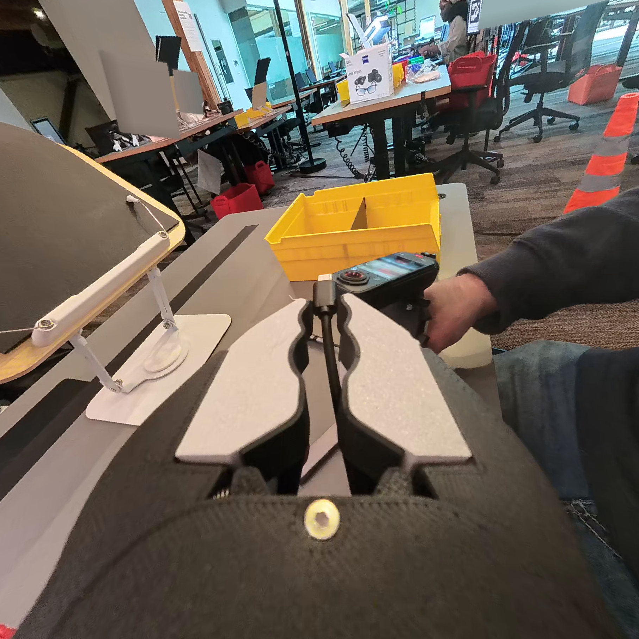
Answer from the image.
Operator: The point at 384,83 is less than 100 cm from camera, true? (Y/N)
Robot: N.
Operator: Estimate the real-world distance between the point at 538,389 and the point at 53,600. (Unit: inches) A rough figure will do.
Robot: It comes to 17 in.
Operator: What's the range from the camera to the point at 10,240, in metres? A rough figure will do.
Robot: 0.33 m from the camera.
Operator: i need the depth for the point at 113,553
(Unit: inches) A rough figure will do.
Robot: Maybe 2 in.
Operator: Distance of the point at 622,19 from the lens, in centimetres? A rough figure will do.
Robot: Looks like 324 cm.
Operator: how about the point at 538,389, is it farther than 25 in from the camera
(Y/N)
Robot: N.
